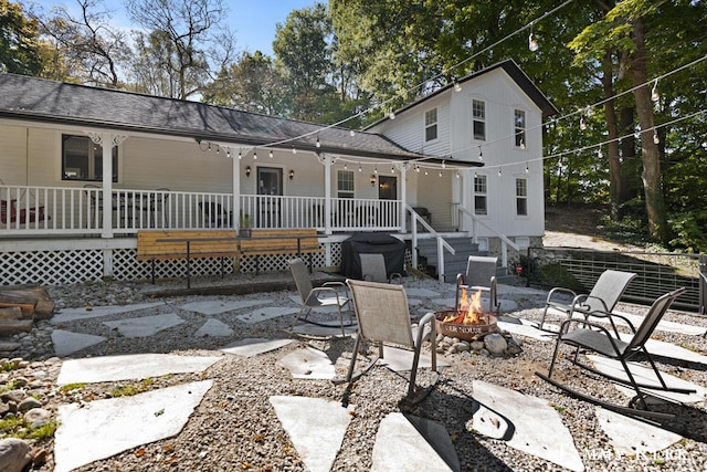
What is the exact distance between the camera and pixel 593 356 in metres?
3.97

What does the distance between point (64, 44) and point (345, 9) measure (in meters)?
14.9

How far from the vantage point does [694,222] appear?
13477 mm

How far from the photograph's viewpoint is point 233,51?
21.5 m

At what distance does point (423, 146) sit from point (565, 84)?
36.5 feet

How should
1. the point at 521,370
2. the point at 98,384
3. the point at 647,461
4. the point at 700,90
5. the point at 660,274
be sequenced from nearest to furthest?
the point at 647,461, the point at 98,384, the point at 521,370, the point at 660,274, the point at 700,90

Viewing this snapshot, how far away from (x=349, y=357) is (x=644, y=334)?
2.65 m

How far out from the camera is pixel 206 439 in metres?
2.16

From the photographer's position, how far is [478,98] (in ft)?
44.8

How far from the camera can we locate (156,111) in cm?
964

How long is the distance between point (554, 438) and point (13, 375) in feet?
14.3

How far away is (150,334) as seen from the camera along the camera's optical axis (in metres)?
4.35

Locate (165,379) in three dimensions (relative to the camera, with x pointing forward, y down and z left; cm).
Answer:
(300, 123, 161)

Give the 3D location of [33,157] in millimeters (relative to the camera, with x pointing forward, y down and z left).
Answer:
(8320, -1864, 7600)

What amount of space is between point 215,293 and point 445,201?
9673 mm

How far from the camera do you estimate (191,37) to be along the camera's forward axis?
20.0 m

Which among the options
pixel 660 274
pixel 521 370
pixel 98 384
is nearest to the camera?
pixel 98 384

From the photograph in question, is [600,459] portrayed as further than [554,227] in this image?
No

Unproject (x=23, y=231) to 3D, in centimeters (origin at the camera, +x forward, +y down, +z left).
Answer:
(652, -8, 614)

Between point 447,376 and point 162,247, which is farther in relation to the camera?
point 162,247

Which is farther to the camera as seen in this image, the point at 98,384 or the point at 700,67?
the point at 700,67

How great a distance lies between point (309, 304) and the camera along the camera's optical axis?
188 inches

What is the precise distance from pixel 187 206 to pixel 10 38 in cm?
1731
